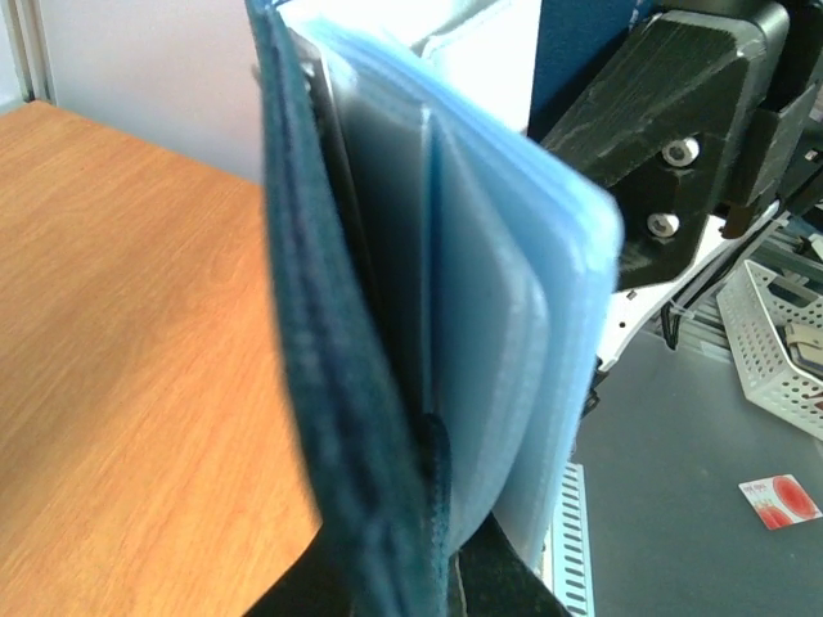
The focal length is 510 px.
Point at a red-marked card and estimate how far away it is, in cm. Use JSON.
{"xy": [779, 500], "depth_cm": 60.5}
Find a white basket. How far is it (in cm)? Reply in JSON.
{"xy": [772, 347], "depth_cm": 70.8}
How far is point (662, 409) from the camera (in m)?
0.658
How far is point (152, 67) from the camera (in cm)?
67.9
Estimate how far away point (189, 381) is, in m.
0.483
